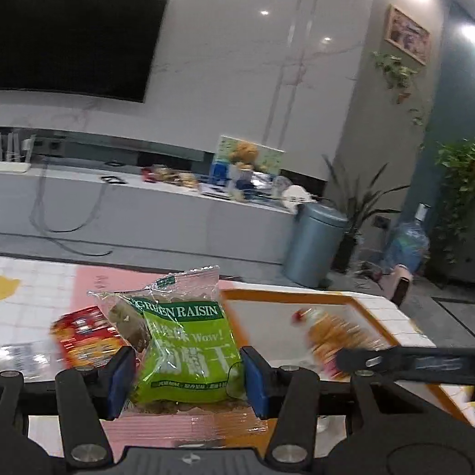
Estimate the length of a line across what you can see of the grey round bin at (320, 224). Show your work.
Physical size ≈ 23.9 cm
Edge pixels: (291, 237), (335, 253)
Size in the image = sqrt((335 - 291)^2 + (253 - 237)^2) = 47 px
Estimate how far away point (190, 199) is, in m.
1.59
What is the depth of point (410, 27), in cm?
149.9
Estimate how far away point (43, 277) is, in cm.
52.7
